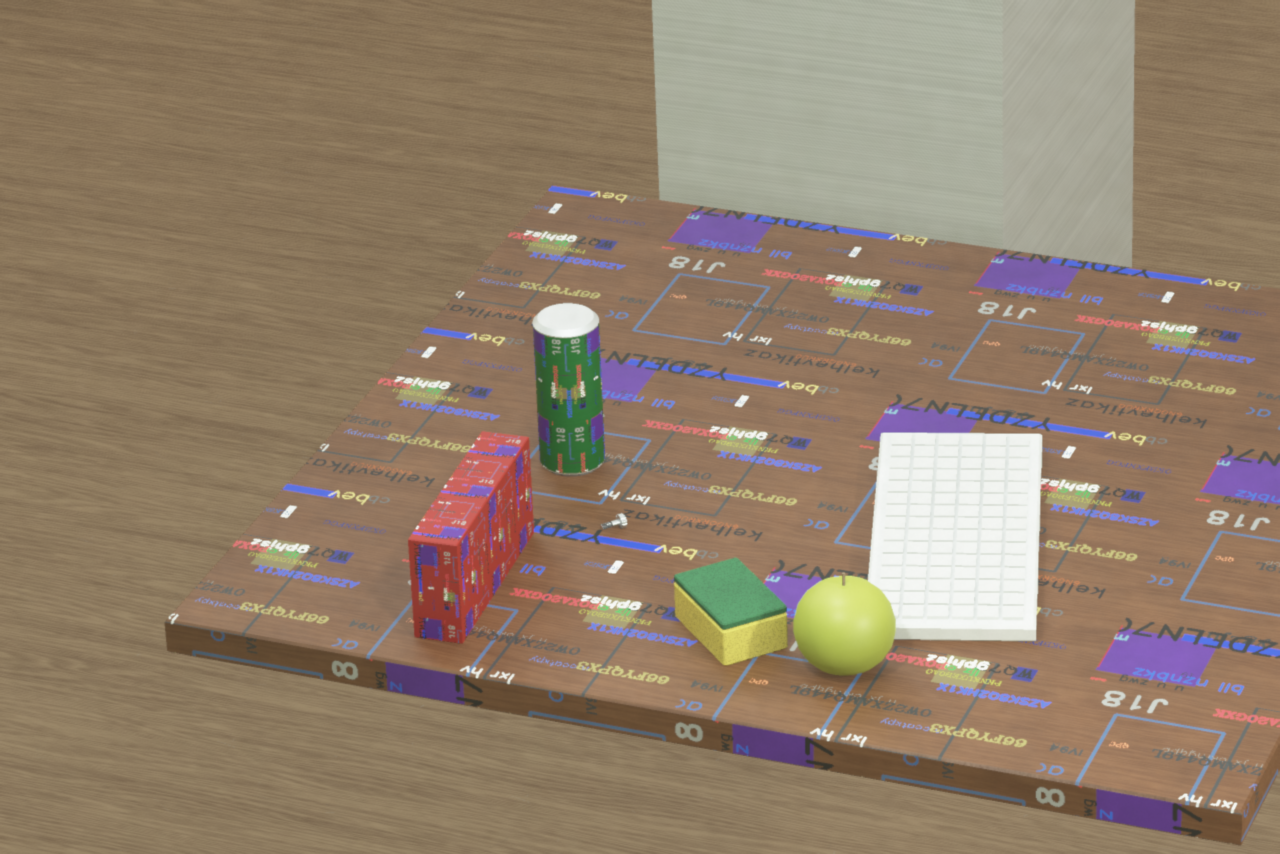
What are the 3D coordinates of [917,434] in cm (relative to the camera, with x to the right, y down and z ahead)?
(22.4, 0.6, 418.7)

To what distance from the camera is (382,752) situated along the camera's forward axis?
5.568 meters

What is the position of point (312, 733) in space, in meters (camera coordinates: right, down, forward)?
(-0.354, 0.331, 5.606)

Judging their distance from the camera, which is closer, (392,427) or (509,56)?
(392,427)

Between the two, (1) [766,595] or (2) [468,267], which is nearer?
(1) [766,595]

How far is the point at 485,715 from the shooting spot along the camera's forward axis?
5.625 meters

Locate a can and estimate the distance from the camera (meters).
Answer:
[569, 389], 4.138 meters

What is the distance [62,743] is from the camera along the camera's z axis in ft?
18.396

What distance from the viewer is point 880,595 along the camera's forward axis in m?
3.883

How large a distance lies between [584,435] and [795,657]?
33.1 cm

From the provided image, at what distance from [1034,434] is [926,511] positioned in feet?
0.508

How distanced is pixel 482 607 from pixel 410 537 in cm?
10.1

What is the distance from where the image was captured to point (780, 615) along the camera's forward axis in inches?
154.39

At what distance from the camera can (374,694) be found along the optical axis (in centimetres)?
567.1

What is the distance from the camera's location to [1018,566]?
400.1 cm

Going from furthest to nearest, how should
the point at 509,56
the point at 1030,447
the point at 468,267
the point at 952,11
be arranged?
the point at 509,56
the point at 468,267
the point at 952,11
the point at 1030,447

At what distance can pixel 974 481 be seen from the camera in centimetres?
412.0

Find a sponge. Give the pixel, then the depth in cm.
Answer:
[730,611], 391.6 cm

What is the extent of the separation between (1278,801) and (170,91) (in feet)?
7.369
